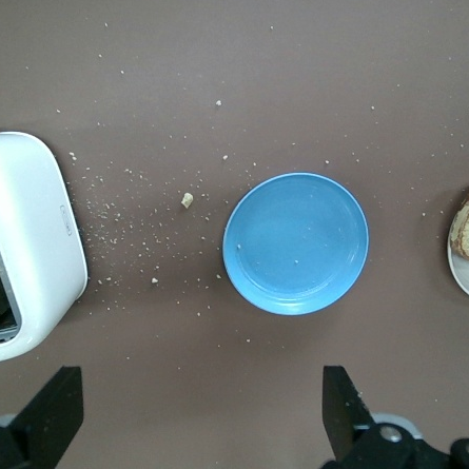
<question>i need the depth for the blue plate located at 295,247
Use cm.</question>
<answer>56.6 cm</answer>
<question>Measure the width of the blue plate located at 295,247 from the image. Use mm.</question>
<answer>197 mm</answer>
